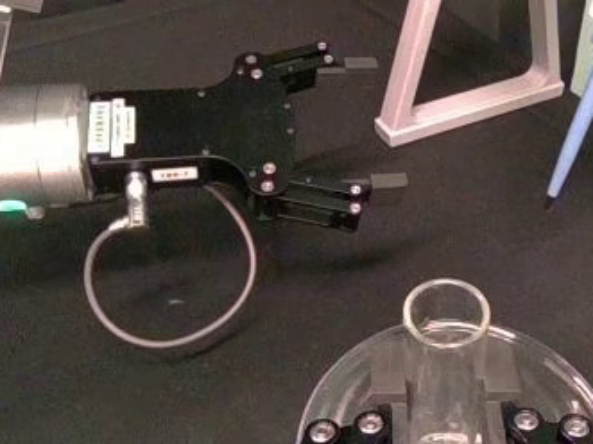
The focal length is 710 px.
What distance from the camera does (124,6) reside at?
727mm

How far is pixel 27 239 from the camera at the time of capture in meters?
0.469

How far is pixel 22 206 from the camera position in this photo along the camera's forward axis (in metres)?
0.343

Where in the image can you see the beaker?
(339, 382)

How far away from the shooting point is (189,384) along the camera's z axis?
379 millimetres

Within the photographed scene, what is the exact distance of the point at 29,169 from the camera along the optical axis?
0.326 m

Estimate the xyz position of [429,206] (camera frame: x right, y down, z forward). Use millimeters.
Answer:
(89, -10, 468)

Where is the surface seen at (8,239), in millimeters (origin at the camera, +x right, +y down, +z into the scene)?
(-179, 9, 471)

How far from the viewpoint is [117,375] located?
0.387 m

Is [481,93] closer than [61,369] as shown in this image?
No

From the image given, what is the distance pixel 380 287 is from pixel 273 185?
0.117 m

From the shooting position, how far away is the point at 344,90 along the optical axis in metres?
0.581

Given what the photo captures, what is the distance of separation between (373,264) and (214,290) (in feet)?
0.312

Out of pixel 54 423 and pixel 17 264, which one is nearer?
pixel 54 423

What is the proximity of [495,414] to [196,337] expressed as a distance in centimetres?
23.2

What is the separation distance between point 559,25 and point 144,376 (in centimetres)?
69.3

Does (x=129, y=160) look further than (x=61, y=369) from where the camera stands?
No

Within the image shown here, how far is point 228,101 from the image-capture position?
35.5 cm

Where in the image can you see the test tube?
(443, 344)
